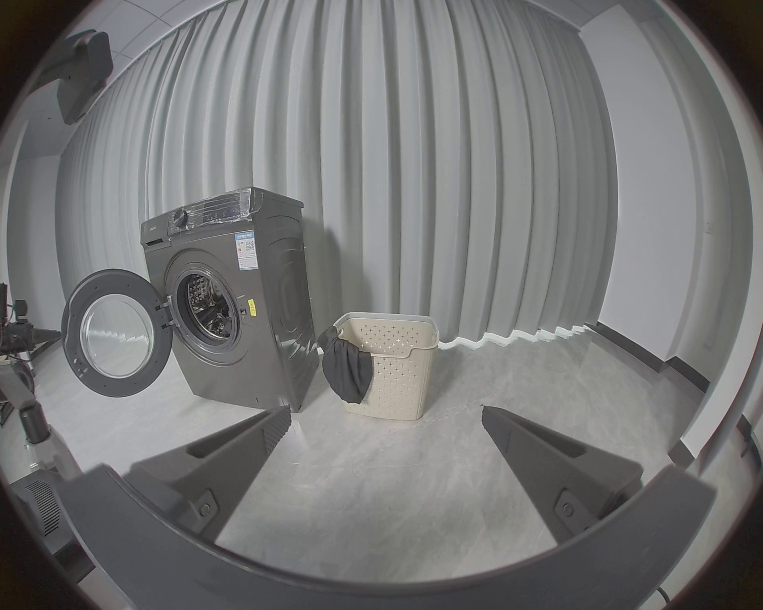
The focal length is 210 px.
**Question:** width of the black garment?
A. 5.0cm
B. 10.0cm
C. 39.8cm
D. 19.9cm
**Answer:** D. 19.9cm

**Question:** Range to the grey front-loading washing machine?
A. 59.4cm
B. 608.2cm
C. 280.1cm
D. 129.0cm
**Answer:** A. 59.4cm

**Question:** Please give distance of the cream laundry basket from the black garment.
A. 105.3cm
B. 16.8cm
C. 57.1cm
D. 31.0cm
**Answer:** B. 16.8cm

